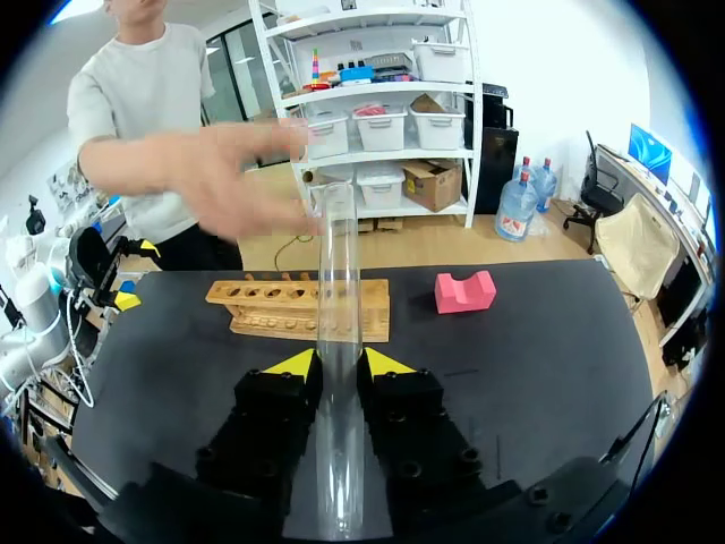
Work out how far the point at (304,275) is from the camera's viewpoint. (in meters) Approx. 0.308 m.
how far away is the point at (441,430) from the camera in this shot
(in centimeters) Approx. 5.8 cm.
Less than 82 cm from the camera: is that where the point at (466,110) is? Nope.
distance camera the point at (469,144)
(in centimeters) Approx. 125.5 cm.
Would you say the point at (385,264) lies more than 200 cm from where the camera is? Nope.
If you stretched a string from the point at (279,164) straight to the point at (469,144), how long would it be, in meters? Approx. 2.643 m.
